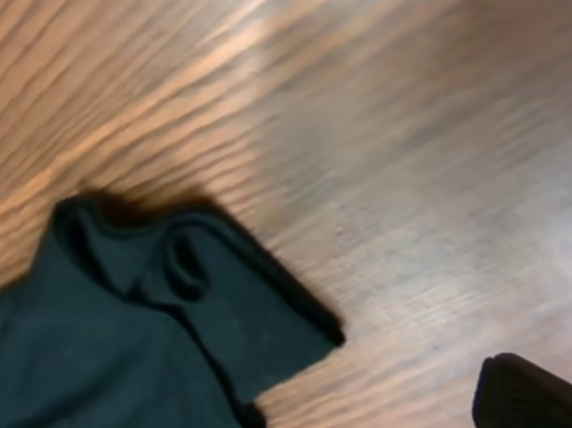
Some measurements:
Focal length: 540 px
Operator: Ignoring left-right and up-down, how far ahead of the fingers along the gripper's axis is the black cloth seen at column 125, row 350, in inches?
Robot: 5.9 in.
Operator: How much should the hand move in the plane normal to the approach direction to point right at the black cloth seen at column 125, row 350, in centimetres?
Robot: 5.3 cm to the left / 12.8 cm down.
